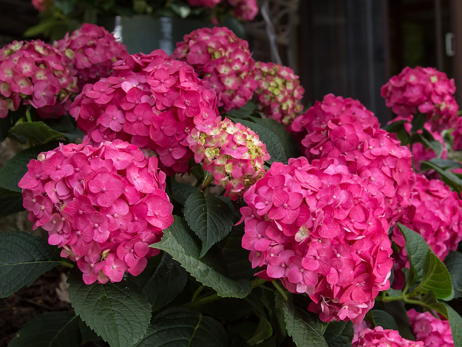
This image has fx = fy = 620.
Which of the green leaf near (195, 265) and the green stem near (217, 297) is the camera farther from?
green stem
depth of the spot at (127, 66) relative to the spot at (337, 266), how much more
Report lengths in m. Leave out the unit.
0.116
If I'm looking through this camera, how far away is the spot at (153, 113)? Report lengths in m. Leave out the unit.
0.671
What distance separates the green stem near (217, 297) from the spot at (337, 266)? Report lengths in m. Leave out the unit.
0.183
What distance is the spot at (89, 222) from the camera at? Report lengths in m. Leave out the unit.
0.585
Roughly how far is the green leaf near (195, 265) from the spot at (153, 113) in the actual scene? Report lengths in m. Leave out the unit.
0.176
